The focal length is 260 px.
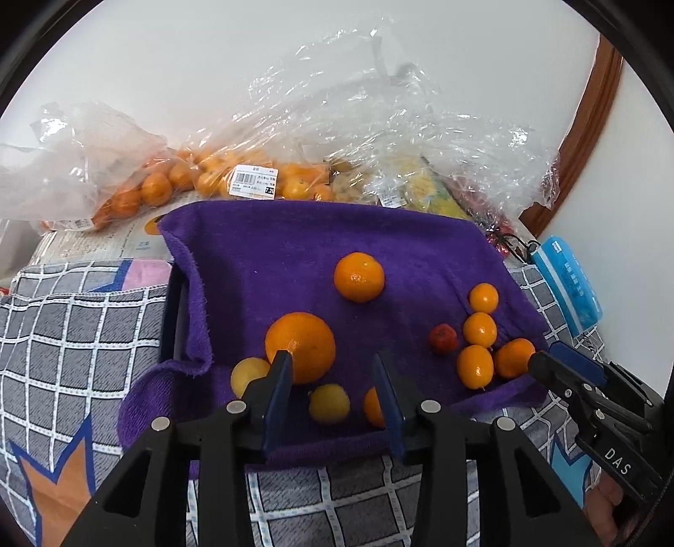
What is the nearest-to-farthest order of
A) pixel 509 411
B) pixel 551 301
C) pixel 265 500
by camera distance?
1. pixel 265 500
2. pixel 509 411
3. pixel 551 301

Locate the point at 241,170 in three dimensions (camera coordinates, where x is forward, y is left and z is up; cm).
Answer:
(25.2, 10.1, 13.5)

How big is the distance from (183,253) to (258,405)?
4.98 inches

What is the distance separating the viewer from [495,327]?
0.199m

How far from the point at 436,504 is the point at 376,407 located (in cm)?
10.1

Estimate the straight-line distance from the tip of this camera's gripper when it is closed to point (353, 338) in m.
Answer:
0.065

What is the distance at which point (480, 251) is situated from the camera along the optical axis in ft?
0.907

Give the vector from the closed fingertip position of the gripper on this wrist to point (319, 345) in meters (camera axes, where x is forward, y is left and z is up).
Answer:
(0.017, 0.007, 0.004)

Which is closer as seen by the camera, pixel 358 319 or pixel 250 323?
pixel 250 323

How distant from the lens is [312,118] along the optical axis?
0.251 metres

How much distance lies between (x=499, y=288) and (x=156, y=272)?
0.350 meters

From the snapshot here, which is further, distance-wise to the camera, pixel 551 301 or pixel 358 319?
pixel 551 301

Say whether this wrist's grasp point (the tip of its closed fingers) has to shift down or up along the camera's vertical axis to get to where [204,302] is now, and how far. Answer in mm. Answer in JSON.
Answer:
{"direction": "up", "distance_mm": 29}

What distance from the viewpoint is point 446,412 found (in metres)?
0.073

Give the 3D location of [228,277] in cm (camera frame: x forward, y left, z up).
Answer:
(19.9, 8.4, 1.2)

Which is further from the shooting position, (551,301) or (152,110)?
(551,301)

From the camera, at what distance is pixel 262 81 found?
0.199 metres

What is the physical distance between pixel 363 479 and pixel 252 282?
0.553 ft

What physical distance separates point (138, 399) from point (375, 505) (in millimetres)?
154

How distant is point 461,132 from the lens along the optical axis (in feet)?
0.798

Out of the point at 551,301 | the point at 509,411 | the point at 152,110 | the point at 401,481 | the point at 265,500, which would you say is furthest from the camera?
the point at 551,301

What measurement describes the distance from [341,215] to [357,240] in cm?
3.1

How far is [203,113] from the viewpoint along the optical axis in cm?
24.4

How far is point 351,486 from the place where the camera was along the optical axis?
129mm

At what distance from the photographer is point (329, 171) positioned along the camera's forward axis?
29.4 cm

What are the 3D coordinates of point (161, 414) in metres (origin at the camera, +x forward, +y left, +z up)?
(0.100, 0.087, -0.062)

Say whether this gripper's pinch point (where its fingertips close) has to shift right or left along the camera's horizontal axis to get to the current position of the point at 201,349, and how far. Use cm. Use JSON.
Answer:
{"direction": "left", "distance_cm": 7.5}
